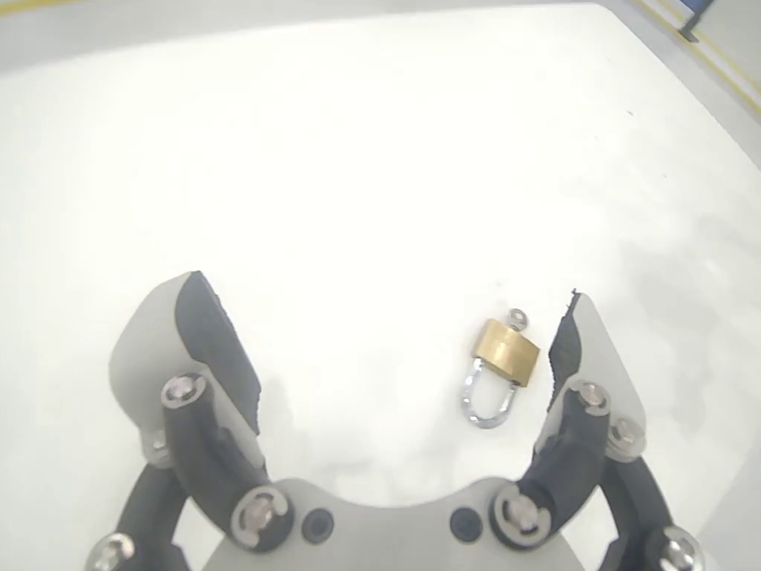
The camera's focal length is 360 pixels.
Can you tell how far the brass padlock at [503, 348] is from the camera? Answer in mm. roughly 260 millimetres
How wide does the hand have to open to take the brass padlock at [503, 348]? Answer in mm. roughly 42 millimetres
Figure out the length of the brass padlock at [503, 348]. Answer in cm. roughly 9.8 centimetres
